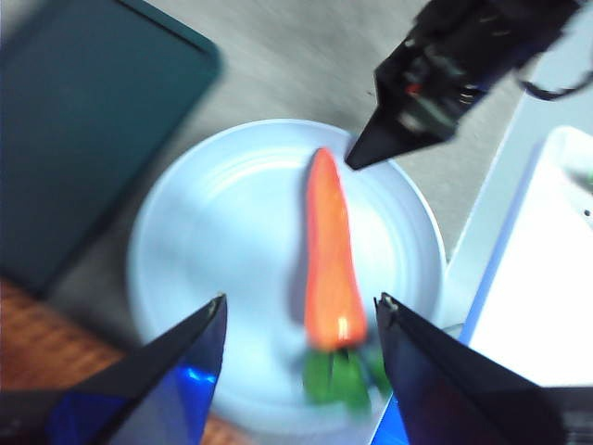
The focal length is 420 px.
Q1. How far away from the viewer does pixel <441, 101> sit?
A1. 26.2cm

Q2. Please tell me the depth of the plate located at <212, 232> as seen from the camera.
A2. 31.4cm

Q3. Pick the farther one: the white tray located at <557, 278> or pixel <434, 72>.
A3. The white tray located at <557, 278>

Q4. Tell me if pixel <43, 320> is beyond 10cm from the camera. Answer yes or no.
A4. Yes

